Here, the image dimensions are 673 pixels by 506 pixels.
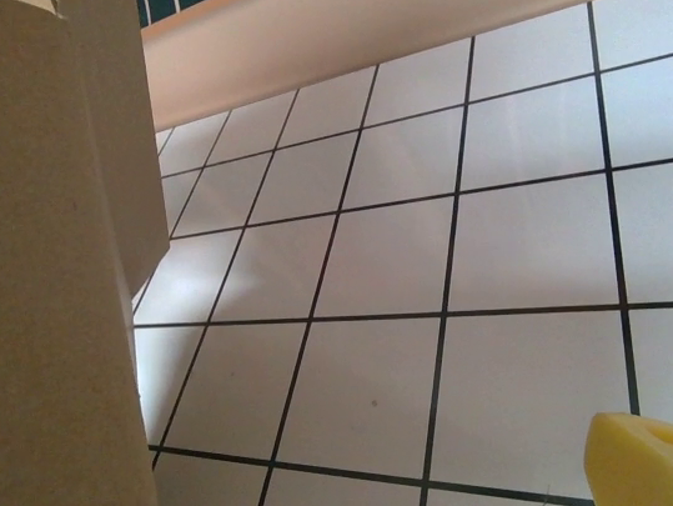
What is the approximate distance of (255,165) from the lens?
513 millimetres

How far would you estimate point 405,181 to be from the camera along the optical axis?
395mm

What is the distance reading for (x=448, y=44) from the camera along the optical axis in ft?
1.567

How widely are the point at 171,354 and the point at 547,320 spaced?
11.37 inches

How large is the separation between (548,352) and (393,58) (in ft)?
1.258

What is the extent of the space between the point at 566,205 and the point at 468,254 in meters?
0.068

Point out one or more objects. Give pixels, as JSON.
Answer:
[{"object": "box", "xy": [36, 332]}]

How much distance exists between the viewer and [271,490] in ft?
0.958

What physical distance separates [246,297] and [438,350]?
17.3cm

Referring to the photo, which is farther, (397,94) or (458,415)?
(397,94)

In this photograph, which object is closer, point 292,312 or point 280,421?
point 280,421

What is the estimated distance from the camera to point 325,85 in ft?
1.775

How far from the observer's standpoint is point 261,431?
0.320 metres

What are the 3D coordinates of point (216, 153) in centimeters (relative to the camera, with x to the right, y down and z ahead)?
(-13.7, -11.4, 56.8)

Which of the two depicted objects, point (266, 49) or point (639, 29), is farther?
point (266, 49)

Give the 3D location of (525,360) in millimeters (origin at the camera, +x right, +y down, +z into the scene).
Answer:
(104, 59, 267)

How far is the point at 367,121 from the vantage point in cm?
46.5

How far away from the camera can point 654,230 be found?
0.902 ft
